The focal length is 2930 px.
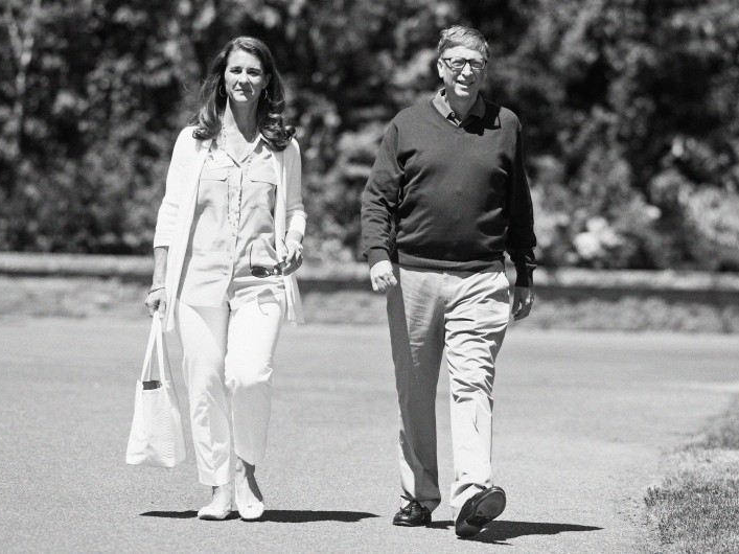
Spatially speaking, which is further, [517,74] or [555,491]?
[517,74]

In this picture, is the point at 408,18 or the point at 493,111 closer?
the point at 493,111

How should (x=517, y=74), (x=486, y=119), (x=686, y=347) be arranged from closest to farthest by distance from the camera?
1. (x=486, y=119)
2. (x=686, y=347)
3. (x=517, y=74)

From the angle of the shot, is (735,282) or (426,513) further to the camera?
(735,282)

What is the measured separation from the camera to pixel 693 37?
3507 centimetres

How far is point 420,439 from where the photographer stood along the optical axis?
1156 centimetres

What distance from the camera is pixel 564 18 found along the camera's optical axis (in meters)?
35.2

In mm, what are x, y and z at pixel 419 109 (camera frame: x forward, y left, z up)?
(11508, -197, 659)

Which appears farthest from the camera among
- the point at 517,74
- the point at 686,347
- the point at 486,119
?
the point at 517,74

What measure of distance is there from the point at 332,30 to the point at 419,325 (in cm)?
2386

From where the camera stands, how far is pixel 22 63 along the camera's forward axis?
117 ft

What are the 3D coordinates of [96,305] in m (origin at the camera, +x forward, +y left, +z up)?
(30.12, 2.81, -0.30)

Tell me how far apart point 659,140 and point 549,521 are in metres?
25.1

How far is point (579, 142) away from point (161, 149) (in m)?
5.35

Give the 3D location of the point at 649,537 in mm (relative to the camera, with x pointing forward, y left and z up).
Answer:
(11423, -1092, -1017)

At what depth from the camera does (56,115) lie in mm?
36151

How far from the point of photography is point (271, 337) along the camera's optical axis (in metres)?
11.2

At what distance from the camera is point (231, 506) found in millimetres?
11781

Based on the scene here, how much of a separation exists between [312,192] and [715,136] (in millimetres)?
6361

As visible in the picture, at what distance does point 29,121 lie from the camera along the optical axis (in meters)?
36.1

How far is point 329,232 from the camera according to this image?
31718mm

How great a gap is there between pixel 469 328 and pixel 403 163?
2.30ft

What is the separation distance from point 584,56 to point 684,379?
12.6m
